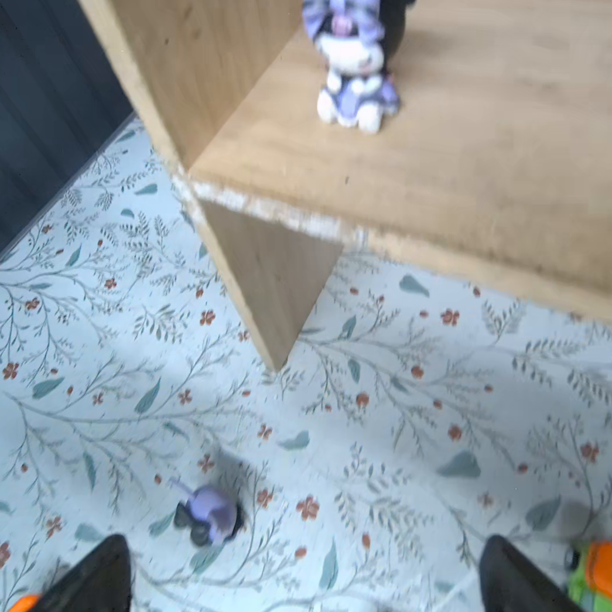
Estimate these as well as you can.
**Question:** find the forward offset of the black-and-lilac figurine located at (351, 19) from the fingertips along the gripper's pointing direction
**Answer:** Estimated 10.4 cm.

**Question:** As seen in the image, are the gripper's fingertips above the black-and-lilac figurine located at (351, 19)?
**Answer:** No.

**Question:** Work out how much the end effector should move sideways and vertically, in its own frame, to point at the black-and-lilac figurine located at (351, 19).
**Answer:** It's 1.8 cm to the right and 11.6 cm up.

